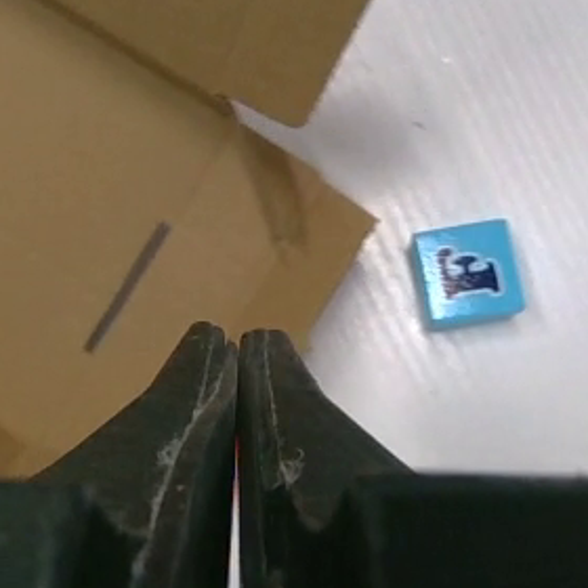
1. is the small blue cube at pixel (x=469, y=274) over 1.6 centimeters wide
yes
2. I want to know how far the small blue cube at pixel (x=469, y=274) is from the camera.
25 centimeters
